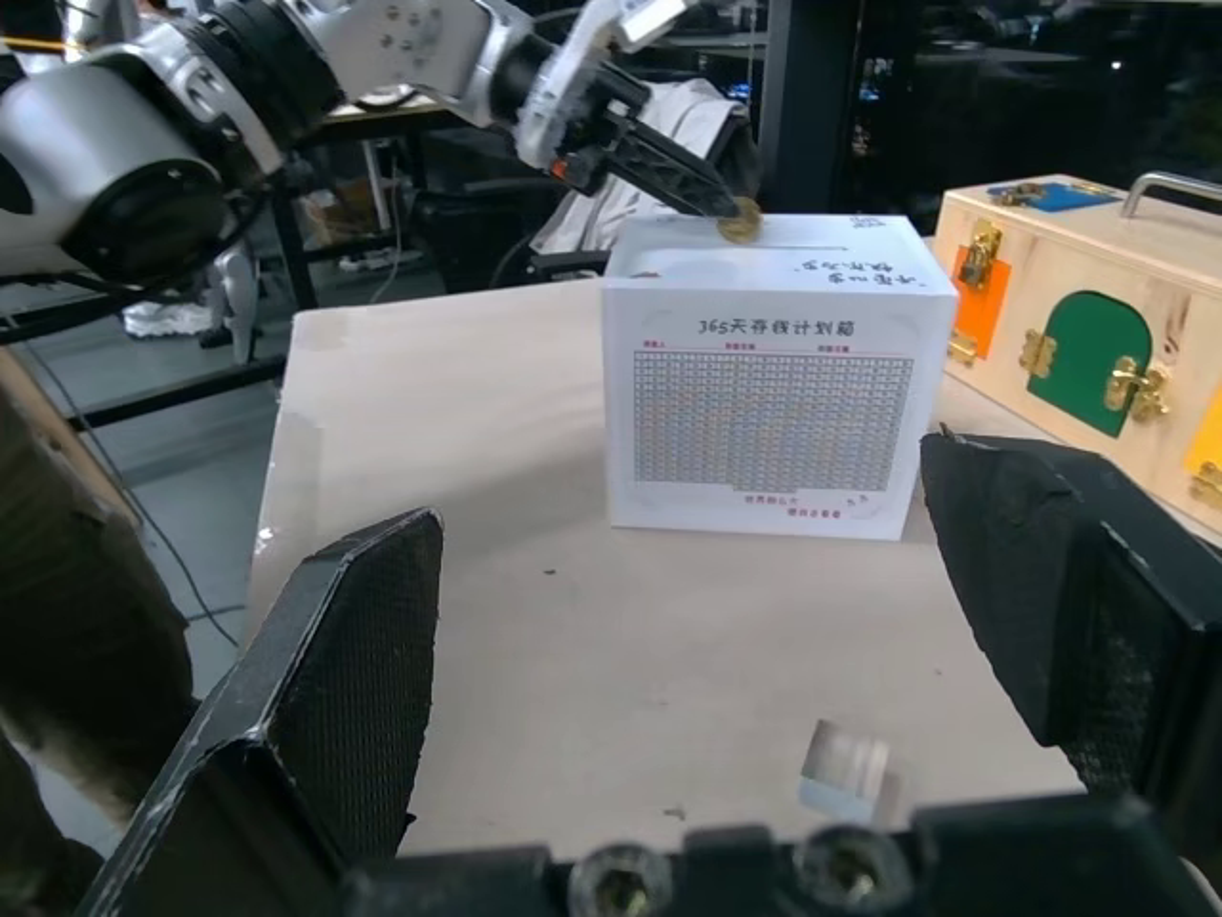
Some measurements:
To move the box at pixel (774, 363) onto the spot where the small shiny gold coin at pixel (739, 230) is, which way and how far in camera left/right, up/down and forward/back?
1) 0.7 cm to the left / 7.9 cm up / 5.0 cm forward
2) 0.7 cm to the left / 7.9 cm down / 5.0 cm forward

1) 0.7 cm to the left / 7.9 cm up / 5.0 cm forward

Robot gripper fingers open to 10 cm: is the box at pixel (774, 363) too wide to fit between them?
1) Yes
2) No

1) Yes

